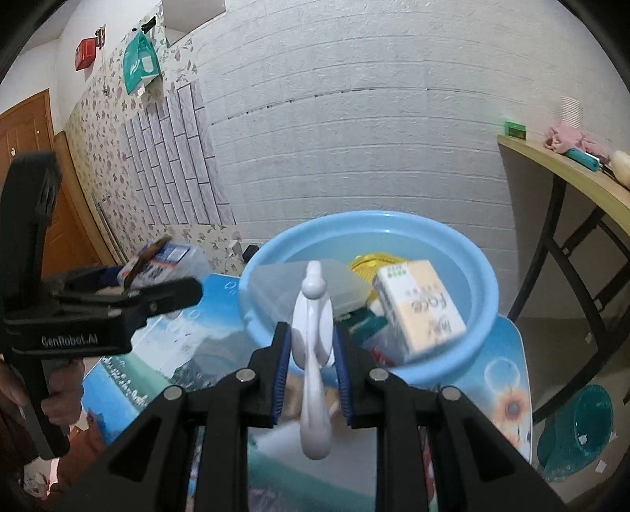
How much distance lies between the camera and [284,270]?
0.22 meters

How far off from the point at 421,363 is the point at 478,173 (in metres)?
0.62

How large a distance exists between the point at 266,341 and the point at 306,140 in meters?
0.63

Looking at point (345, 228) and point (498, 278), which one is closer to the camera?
point (345, 228)

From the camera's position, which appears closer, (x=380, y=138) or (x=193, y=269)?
(x=193, y=269)

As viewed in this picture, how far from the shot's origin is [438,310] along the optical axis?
0.14 meters

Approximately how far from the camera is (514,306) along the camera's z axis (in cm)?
58.3

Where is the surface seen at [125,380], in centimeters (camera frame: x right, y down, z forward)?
(-27.0, 16.5, 23.9)

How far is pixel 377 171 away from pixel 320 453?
666 mm

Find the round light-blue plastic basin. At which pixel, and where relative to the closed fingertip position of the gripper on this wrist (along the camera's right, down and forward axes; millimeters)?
[482,284], offset (158, -19, 56)

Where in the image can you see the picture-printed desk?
(508, 398)

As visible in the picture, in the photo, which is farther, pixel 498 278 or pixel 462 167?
pixel 498 278

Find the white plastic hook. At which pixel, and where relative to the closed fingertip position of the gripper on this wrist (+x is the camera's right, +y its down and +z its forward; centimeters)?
[312, 315], offset (-0.1, -1.0, -0.2)

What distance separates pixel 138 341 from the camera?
305mm

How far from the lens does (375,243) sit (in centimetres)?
32.5

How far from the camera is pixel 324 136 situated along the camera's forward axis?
23.98 inches

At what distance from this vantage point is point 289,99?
0.57 metres

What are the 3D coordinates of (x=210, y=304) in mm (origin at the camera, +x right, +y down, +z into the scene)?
(-166, 63, 364)

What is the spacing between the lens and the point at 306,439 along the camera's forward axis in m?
0.08

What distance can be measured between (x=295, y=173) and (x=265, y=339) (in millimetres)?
638
